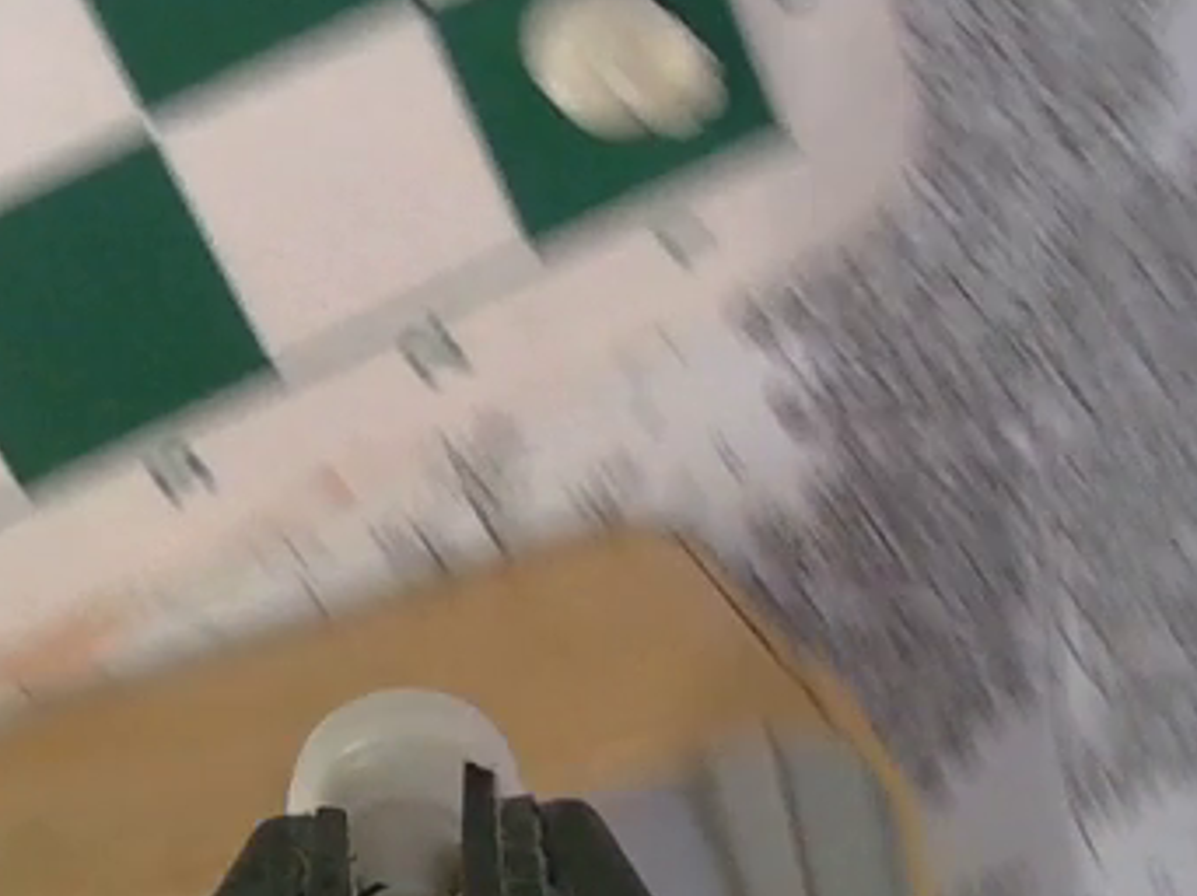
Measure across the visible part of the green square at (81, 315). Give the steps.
Real size ≈ 3.3 cm
Edge pixels: (25, 202), (137, 427)
Size in pixels = sqrt((137 - 25)^2 + (427 - 202)^2) = 251 px
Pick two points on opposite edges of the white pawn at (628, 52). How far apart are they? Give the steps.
Real size ≈ 1.9 cm
Edge pixels: (567, 115), (670, 11)
Size in pixels = sqrt((670 - 567)^2 + (115 - 11)^2) = 146 px
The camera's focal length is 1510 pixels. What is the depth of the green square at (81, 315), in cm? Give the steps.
Depth = focal length * real size / size in pixels = 1510 * 3.3 / 251 = 19.9 cm
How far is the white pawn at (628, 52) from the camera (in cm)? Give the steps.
Depth = focal length * real size / size in pixels = 1510 * 1.9 / 146 = 19.7 cm
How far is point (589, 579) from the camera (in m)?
0.206
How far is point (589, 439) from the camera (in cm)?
21.0
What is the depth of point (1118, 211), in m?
0.213
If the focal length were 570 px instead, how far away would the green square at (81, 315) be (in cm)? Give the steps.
Depth = focal length * real size / size in pixels = 570 * 3.3 / 251 = 7.5 cm
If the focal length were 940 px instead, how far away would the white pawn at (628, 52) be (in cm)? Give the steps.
Depth = focal length * real size / size in pixels = 940 * 1.9 / 146 = 12.2 cm
